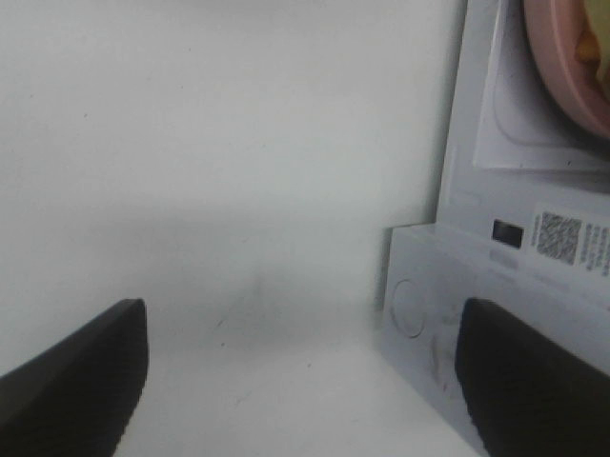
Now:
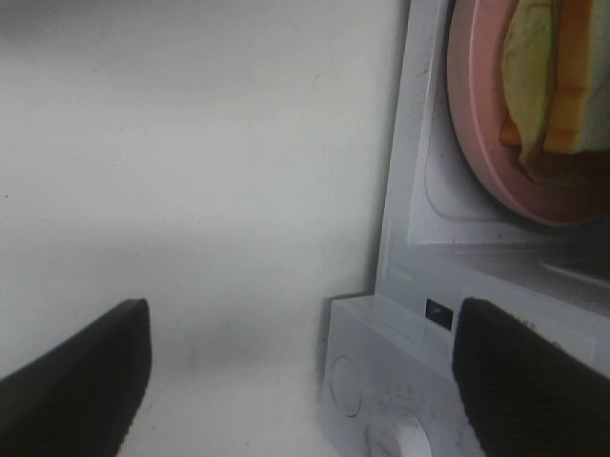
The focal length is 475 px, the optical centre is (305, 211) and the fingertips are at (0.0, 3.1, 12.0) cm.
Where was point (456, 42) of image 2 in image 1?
out of view
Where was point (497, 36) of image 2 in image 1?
out of view
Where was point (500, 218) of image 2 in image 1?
[571, 144]
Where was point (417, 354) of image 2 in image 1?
[485, 269]
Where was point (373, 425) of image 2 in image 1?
[439, 337]
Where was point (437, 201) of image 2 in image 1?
[506, 124]
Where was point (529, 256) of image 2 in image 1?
[600, 180]
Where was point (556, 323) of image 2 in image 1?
out of view
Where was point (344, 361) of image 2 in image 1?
[406, 284]
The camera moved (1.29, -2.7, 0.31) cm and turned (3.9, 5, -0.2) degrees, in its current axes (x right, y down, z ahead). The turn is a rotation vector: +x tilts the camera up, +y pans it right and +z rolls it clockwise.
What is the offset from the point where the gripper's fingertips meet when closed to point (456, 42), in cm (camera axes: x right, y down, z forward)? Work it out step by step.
Match in image 1: out of view, so can't triangulate
Depth ~ 25.9 cm
Right of the camera = (x - centre x) * depth / focal length = (456 - 305) * 25.9 / 475 = 8.2 cm
Down from the camera = (y - centre y) * depth / focal length = (42 - 211) * 25.9 / 475 = -9.2 cm
From the fingertips = (right, down, depth) - fingertips = (8.2, -9.2, 25.9) - (0.0, 3.1, 12.0) = (8.2, -12.3, 13.9) cm
Between the fingers? no
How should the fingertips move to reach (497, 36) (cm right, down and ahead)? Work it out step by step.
Match in image 1: out of view, so can't triangulate
Depth ~ 29.3 cm
Right of the camera ~ 11.7 cm
Down from the camera ~ -10.7 cm
From the fingertips = (right, down, depth) - fingertips = (11.7, -10.7, 29.3) - (0.0, 3.1, 12.0) = (11.7, -13.8, 17.3) cm
Between the fingers? no
